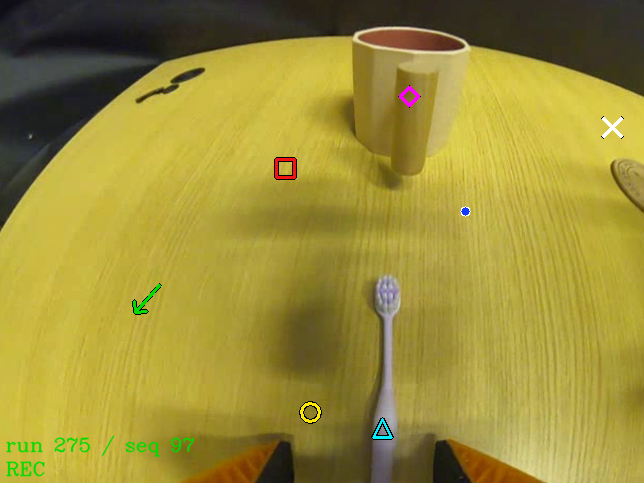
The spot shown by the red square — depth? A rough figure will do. 24 centimeters.
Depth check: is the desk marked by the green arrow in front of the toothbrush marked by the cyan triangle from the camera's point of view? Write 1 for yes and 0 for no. 0
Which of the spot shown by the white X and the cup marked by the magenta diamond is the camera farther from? The spot shown by the white X.
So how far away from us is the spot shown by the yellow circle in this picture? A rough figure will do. 13 centimeters.
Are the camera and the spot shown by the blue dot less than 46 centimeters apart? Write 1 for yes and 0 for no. 1
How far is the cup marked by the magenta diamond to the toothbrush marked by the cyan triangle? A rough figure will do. 18 centimeters.
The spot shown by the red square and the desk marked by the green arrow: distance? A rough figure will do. 15 centimeters.
